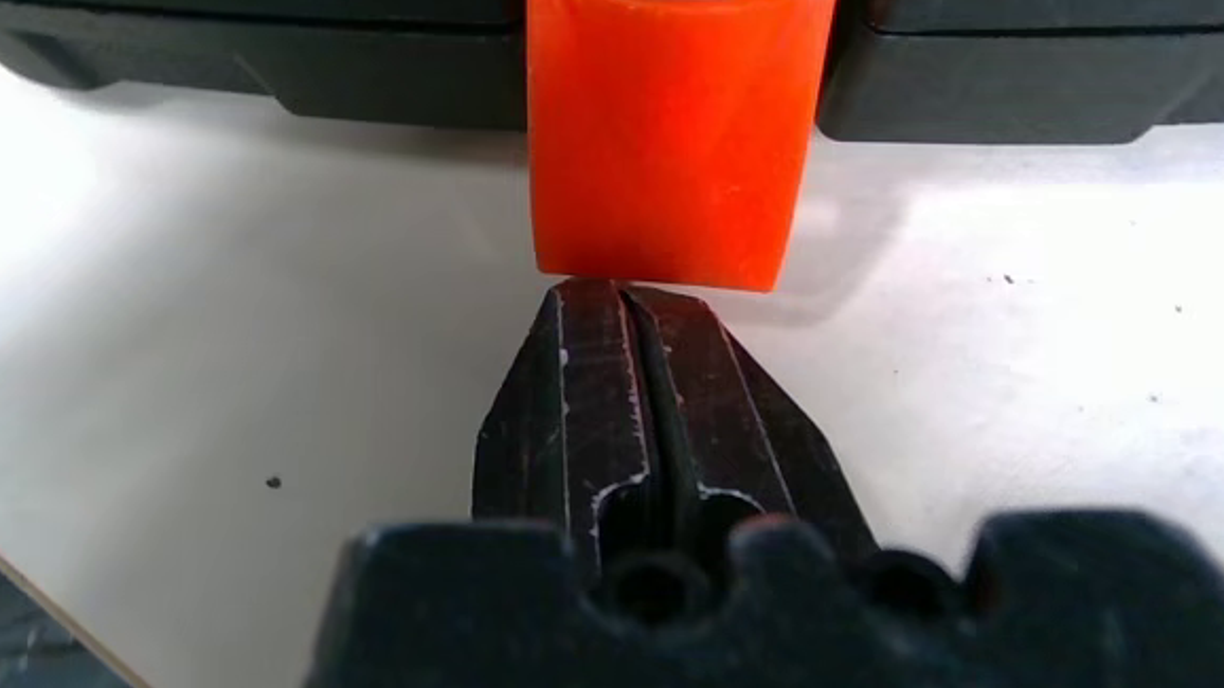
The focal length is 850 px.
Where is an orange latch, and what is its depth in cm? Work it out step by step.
Pixel: (670, 104)
Endpoints: (527, 90), (813, 102)
Span in the image = √((813 - 527)² + (102 - 90)²) = 286 px
Actual span ≈ 2.7 cm
Distance from the camera = focal length · actual span / span in the image = 850 · 2.7 / 286 = 8.0 cm
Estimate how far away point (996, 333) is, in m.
0.098
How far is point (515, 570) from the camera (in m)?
0.058
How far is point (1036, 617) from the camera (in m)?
0.054
